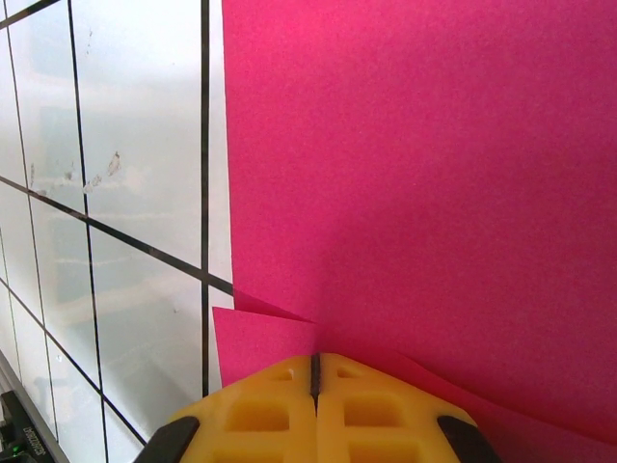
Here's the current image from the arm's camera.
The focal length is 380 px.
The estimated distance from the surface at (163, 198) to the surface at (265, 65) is 7 cm.
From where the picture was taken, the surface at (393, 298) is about 8 cm away.
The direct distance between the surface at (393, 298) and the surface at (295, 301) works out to 3 cm.
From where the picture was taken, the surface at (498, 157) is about 6 cm away.
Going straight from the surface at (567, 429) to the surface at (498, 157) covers 5 cm.
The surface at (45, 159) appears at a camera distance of 22 cm.
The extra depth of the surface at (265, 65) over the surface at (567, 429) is 3 cm.
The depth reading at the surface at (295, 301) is 10 cm.
